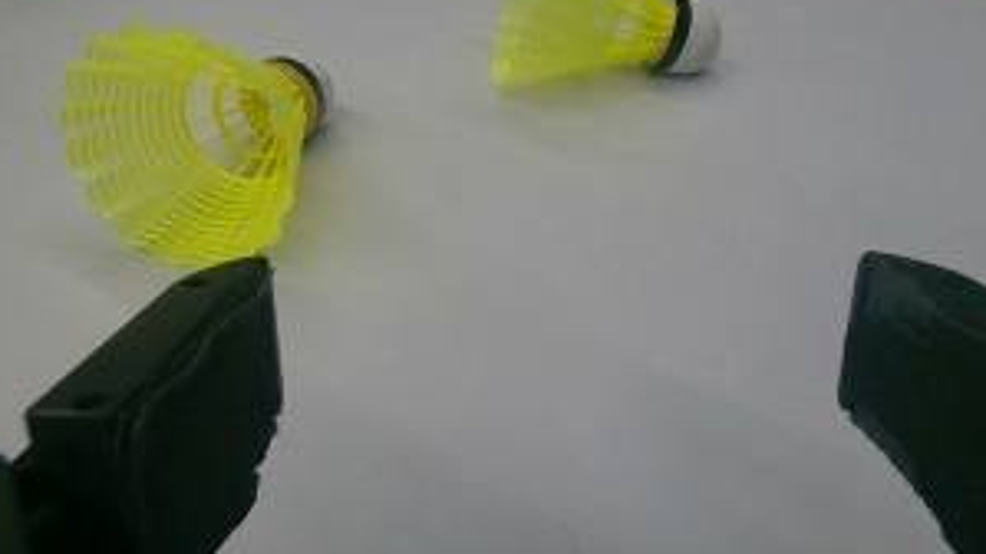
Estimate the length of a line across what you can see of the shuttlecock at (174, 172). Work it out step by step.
Physical size ≈ 5.8 cm
Opposite edges: (154, 251), (209, 44)
Size in the image = sqrt((209 - 154)^2 + (251 - 44)^2) = 214 px
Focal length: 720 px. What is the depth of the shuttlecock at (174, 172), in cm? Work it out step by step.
Depth = focal length * physical size / size in the image = 720 * 5.8 / 214 = 19.5 cm
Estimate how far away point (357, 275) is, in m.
0.191
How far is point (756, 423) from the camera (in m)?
0.157
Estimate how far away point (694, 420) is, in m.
0.158
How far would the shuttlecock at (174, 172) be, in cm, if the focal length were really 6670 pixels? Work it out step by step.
Depth = focal length * physical size / size in the image = 6670 * 5.8 / 214 = 180.8 cm
